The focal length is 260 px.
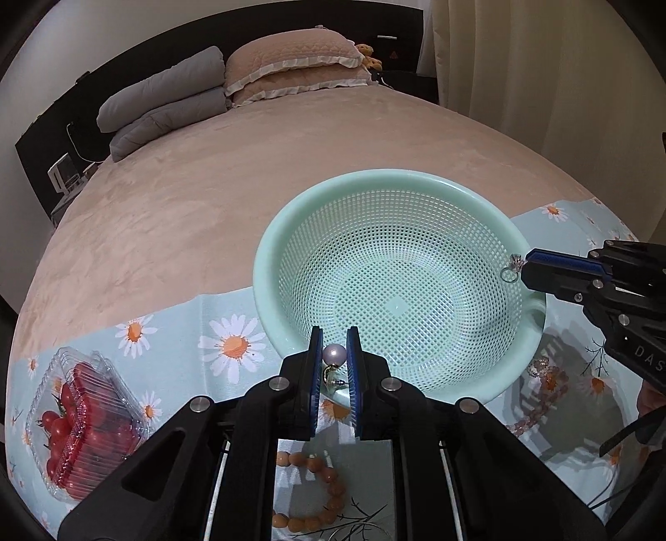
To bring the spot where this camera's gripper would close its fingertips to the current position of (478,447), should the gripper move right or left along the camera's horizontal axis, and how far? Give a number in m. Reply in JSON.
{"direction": "right", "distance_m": 0.038}

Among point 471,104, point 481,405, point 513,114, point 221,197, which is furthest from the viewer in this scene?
point 471,104

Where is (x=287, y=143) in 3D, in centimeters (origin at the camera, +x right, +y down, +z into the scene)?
(-9.4, -26.7, 48.7)

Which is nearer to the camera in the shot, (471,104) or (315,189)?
(315,189)

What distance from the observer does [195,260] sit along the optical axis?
274 millimetres

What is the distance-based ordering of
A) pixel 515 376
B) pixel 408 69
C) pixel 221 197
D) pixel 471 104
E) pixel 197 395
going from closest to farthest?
pixel 515 376
pixel 197 395
pixel 221 197
pixel 471 104
pixel 408 69

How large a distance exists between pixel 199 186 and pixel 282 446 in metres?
0.427

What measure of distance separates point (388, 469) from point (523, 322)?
137mm

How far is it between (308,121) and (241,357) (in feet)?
2.008

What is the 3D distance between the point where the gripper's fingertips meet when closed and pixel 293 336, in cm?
2.1

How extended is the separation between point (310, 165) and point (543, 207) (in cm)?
39.9

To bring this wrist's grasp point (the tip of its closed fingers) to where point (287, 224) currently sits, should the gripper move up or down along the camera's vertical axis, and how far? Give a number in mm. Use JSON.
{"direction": "up", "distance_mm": 70}

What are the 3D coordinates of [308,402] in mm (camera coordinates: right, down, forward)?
(-8, 41, 73)

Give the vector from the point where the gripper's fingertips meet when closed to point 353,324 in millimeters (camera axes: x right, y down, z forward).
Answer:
(18, 10, 84)

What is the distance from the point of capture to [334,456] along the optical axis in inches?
5.77

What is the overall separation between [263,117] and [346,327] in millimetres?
757

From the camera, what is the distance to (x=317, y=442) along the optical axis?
0.504 feet

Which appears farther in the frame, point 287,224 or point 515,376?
point 287,224

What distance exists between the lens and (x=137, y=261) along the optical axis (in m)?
0.287

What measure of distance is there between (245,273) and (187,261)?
8.8 cm

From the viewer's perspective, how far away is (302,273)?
217 millimetres

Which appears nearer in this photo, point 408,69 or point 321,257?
point 321,257

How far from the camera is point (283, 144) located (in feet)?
1.593

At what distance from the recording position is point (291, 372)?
9.0 centimetres

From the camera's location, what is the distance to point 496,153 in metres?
0.443

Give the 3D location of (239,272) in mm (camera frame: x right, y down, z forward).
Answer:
(-96, 1, 256)

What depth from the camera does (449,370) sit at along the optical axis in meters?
0.178
